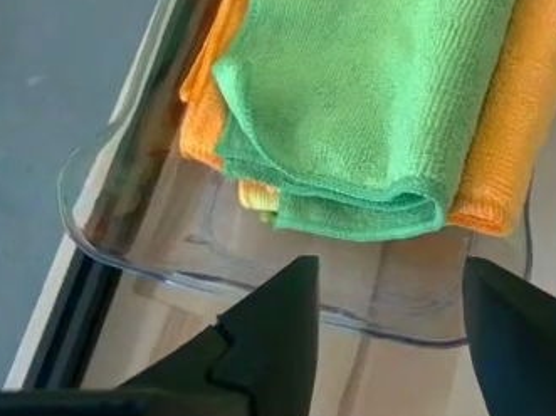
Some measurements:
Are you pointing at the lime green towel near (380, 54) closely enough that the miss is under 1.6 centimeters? no
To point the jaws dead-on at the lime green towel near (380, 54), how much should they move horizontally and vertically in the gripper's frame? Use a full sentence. In the gripper's frame, pointing the fingers straight at the lime green towel near (380, 54) calls for a shift of 6 millimeters to the right and 28 millimeters up.
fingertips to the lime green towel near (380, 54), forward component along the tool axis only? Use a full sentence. The lime green towel near (380, 54) lies ahead of the gripper tips, along the gripper axis, by 147 millimeters.
